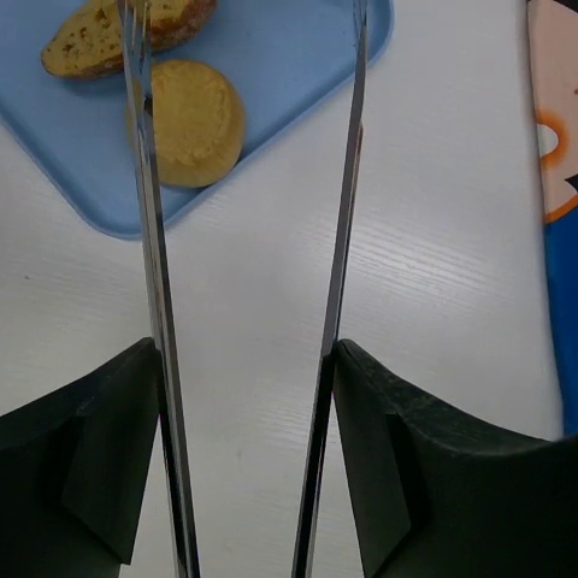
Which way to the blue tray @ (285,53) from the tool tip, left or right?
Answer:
right
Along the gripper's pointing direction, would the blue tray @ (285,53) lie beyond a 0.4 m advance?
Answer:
No
